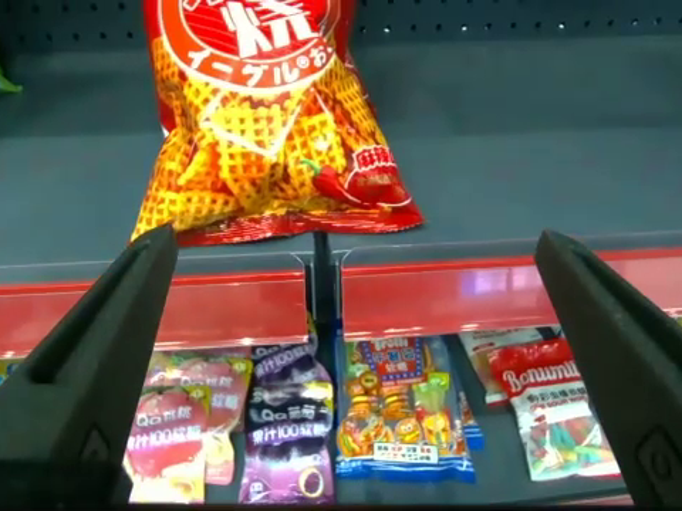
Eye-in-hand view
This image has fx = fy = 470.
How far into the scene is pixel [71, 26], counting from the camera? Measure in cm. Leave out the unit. 40.8
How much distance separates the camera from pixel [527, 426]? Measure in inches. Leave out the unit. 22.1
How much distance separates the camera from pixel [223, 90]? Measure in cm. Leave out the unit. 20.8
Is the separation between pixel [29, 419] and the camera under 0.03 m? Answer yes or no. no
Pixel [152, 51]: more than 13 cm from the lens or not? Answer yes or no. yes
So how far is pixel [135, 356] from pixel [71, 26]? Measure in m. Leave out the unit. 0.429
